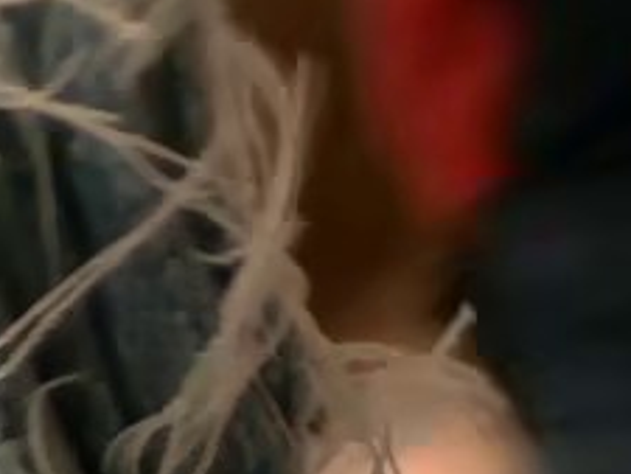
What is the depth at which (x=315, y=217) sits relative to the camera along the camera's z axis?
20.8 cm

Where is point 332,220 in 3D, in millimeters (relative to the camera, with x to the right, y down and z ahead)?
(3, -3, 208)

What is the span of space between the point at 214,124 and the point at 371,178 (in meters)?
0.036

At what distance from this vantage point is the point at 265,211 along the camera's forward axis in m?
0.206

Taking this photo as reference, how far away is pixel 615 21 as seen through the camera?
0.165 meters

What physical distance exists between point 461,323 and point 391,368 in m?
0.019

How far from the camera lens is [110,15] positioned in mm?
196

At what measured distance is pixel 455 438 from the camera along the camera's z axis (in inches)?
8.14

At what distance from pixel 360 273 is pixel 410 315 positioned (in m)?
0.015

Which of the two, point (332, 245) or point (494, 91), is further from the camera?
point (332, 245)

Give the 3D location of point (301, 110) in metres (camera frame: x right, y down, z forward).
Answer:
(-0.004, -0.027, 0.205)

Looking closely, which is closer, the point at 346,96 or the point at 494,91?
the point at 494,91

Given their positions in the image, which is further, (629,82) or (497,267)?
(497,267)

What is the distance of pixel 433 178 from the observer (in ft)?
0.637

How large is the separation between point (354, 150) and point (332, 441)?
0.219 feet

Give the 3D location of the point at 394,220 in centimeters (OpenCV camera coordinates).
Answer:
(1.6, -0.3, 20.5)

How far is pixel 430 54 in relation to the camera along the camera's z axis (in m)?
0.186

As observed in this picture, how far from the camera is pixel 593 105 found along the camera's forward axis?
0.551ft

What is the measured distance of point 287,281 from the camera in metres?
0.210

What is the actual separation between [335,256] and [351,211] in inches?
0.43

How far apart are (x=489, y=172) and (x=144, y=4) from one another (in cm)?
8.0
